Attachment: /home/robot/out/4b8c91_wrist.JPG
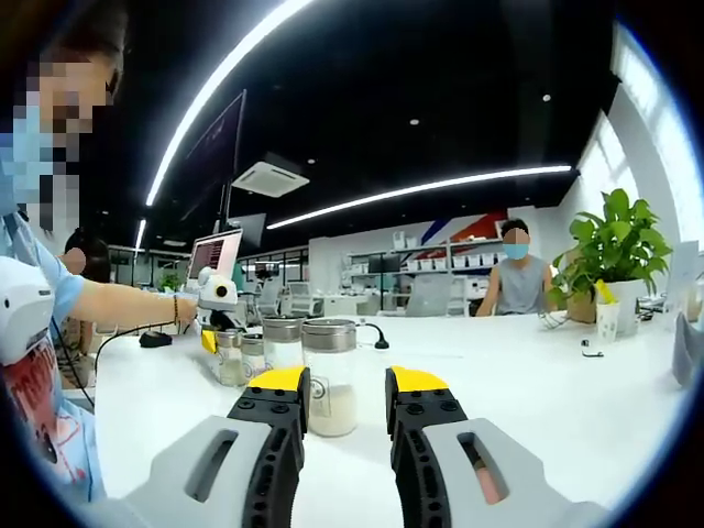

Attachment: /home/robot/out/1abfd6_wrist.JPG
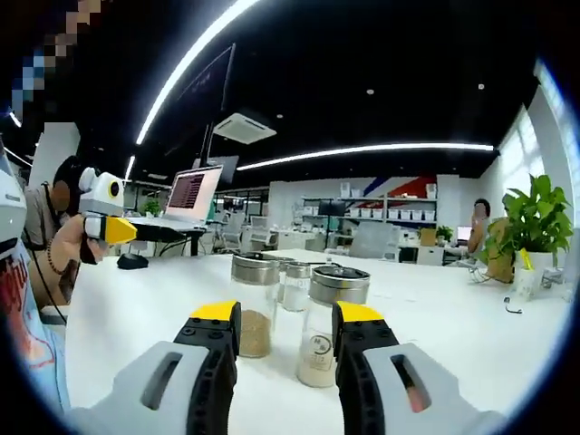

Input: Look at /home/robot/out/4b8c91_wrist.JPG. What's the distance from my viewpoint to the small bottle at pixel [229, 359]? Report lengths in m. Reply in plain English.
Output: Along the camera's viewing axis, the small bottle at pixel [229, 359] is 0.30 metres out.
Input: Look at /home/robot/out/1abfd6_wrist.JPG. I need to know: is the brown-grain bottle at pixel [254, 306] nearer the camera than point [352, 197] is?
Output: Yes
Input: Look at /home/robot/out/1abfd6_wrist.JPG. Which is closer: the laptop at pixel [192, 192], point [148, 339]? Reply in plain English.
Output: Looking at the laptop at pixel [192, 192] and point [148, 339], what sits nearer the lens is point [148, 339].
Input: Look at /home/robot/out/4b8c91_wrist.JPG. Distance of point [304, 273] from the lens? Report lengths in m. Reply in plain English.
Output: The range from the camera to point [304, 273] is 5.37 metres.
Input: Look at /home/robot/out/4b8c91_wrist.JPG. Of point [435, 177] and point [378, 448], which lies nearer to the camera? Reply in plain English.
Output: Of point [378, 448] and point [435, 177], the one nearer the lens is point [378, 448].
